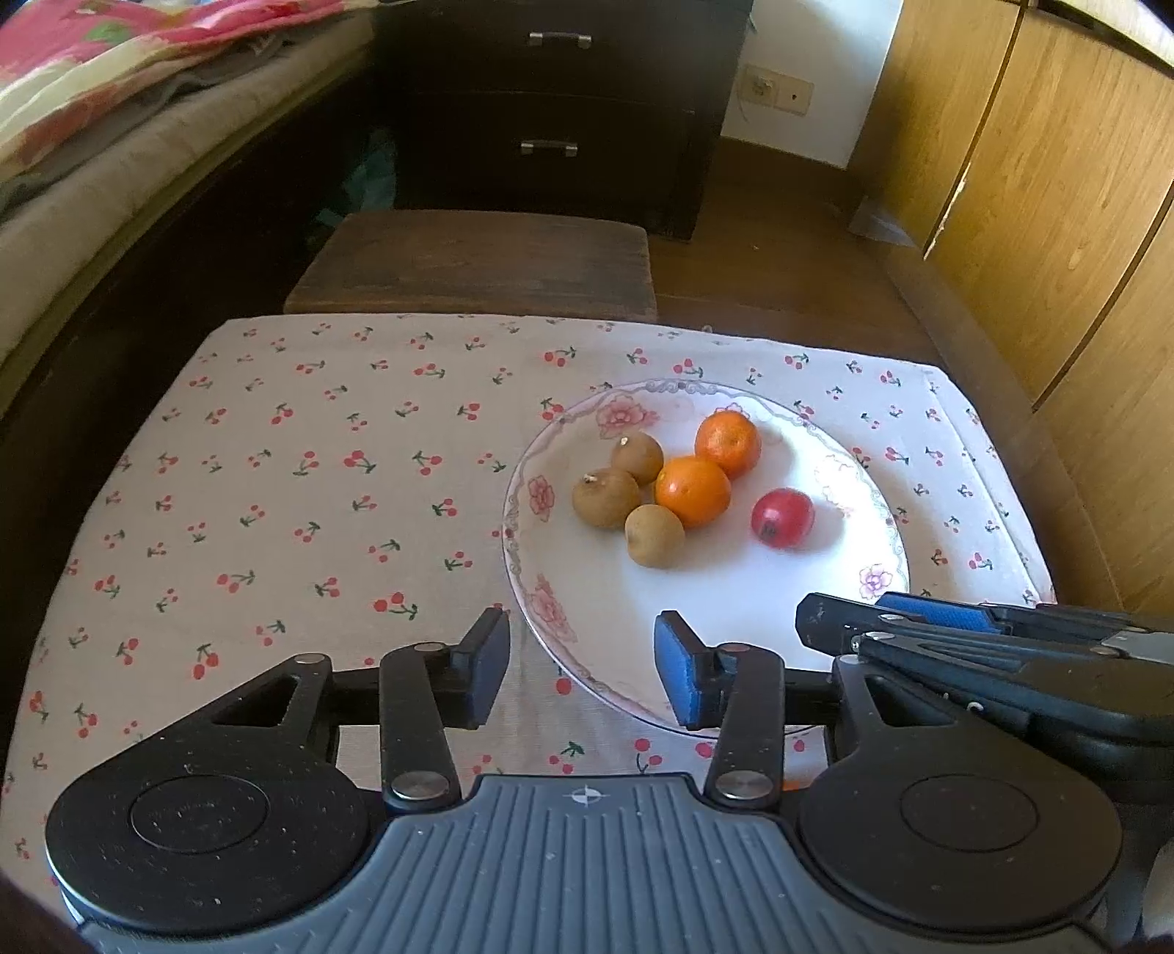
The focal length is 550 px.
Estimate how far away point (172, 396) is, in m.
0.28
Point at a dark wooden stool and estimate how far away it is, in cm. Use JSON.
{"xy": [401, 260], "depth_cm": 38.8}
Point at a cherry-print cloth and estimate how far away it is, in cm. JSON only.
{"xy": [307, 494], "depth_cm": 25.4}
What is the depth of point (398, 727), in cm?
7.3
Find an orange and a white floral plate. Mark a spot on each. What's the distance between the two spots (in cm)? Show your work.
Orange: at (690, 485), depth ≈ 24.1 cm
White floral plate: at (588, 604), depth ≈ 22.8 cm
Gap in the image plane ≈ 6.8 cm
Depth gap = 24.1 − 22.8 = 1.3 cm
Total distance = √(gap in the image plane² + depth gap²) = √(6.8² + 1.3²) = 6.9 cm
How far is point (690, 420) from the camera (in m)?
0.29
